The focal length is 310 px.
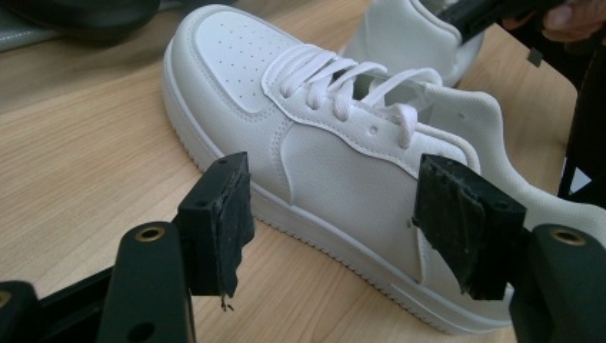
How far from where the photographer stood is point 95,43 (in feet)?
0.710

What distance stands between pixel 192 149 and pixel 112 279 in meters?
0.141

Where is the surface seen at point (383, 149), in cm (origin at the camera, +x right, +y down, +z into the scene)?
(3.8, -1.0, 14.5)

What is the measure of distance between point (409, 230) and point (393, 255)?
1.9 centimetres

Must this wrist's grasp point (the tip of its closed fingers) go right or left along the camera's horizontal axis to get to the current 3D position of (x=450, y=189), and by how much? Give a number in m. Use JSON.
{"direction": "right", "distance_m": 0.030}

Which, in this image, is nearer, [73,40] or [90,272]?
[90,272]

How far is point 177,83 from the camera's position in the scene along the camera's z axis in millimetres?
181

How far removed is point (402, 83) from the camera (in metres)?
0.162

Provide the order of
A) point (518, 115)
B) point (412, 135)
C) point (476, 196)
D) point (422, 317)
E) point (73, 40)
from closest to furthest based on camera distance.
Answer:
point (476, 196) < point (412, 135) < point (422, 317) < point (73, 40) < point (518, 115)

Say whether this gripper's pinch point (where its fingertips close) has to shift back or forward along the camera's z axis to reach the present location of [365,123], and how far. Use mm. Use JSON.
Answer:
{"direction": "forward", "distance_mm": 37}

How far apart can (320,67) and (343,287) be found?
0.432ft

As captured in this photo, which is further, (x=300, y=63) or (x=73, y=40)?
(x=73, y=40)

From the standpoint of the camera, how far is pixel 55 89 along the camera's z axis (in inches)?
7.51

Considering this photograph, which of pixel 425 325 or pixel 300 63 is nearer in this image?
pixel 300 63

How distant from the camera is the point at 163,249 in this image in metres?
0.064

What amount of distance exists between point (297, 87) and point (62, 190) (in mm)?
137

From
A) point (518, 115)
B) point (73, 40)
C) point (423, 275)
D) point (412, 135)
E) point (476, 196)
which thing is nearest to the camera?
point (476, 196)

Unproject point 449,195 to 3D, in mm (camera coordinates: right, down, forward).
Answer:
(40, 6, 85)

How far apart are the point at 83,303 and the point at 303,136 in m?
0.114

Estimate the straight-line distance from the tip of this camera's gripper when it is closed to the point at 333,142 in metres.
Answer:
0.046

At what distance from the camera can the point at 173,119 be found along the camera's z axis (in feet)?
0.632

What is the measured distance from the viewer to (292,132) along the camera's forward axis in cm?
15.9

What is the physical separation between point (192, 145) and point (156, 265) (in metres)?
0.138

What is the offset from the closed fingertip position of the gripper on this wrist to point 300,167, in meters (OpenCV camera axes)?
(-0.011, -0.004, 0.050)

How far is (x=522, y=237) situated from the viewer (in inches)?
2.73

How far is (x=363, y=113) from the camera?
5.89 inches

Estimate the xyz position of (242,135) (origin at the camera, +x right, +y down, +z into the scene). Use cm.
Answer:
(-3.3, -2.0, 16.6)
